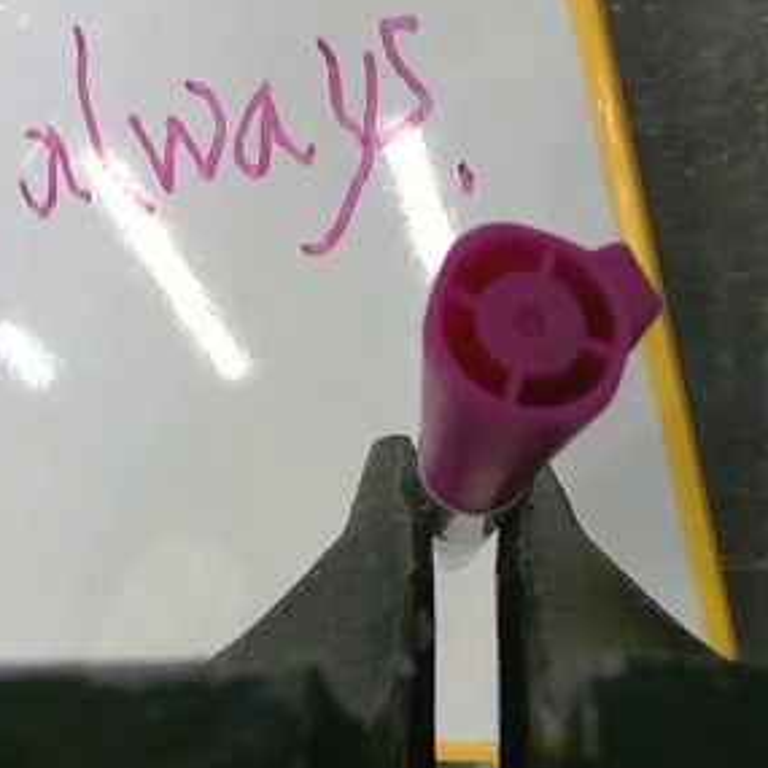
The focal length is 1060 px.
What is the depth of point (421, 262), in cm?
22.7
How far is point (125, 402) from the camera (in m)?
0.269
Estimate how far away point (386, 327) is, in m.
0.235
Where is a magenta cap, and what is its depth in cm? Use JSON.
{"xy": [534, 322], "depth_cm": 6.4}
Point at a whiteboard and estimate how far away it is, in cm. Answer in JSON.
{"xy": [92, 55], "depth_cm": 23.6}
